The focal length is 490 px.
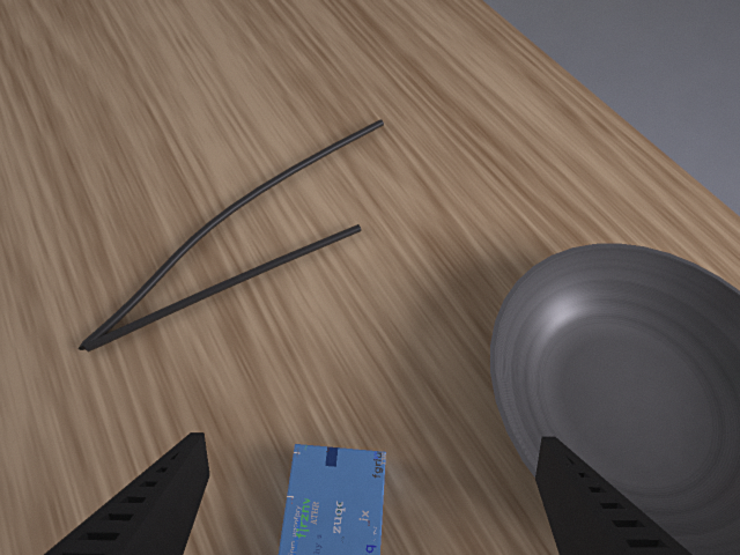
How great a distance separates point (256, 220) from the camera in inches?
14.50

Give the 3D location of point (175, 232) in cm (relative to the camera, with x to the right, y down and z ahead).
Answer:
(-14.2, -3.2, 35.9)

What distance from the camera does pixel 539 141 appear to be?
424mm

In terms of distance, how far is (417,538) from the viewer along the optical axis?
26.6cm

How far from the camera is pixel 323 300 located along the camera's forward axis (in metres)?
0.337

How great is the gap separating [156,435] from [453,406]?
17.7cm

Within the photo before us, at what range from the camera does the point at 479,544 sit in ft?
0.871

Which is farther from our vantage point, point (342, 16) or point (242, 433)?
point (342, 16)

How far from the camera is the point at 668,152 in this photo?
1.440m

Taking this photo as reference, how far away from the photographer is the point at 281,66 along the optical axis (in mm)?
460

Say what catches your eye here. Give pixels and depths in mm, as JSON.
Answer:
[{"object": "bowl", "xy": [630, 380], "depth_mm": 312}]

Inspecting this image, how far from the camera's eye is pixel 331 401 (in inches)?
11.86

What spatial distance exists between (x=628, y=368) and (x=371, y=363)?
0.165 metres

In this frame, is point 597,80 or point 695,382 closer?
point 695,382

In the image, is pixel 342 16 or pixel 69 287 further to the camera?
pixel 342 16

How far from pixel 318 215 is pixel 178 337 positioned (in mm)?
132

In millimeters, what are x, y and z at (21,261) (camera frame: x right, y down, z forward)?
(-241, -11, 341)

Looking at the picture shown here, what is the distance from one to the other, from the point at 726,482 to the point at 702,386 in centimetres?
5.9
